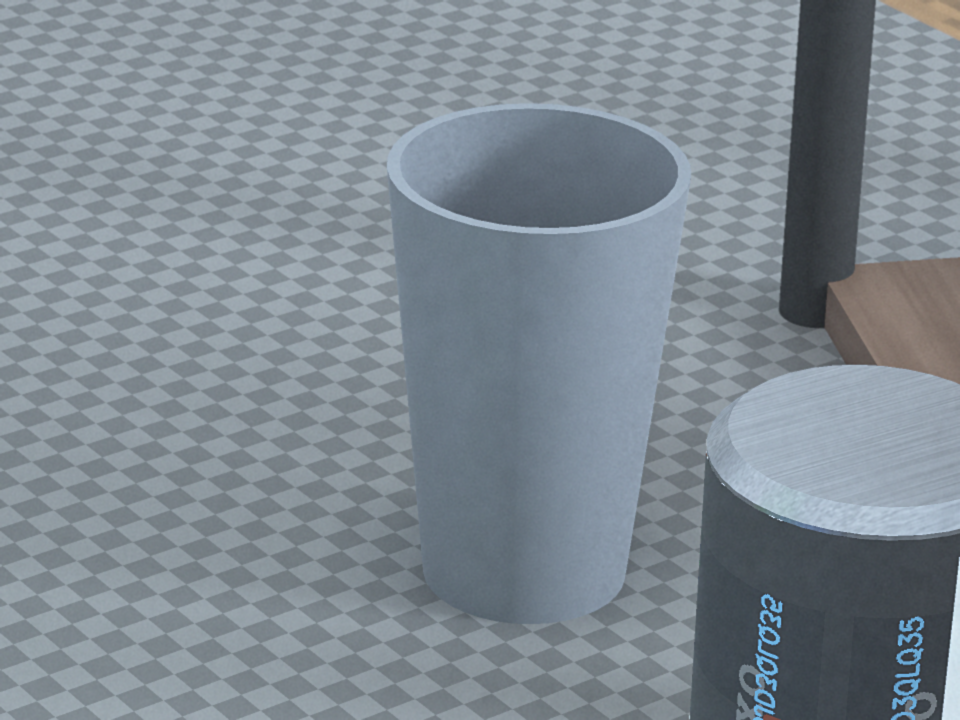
The camera is separated from the cup at pixel (532, 345) by 91 cm.
The z-distance from the camera to the spot at (897, 123) is 121 cm.
The real-world distance between the spot at (68, 646) and the cup at pixel (532, 345) is approximately 13 cm.
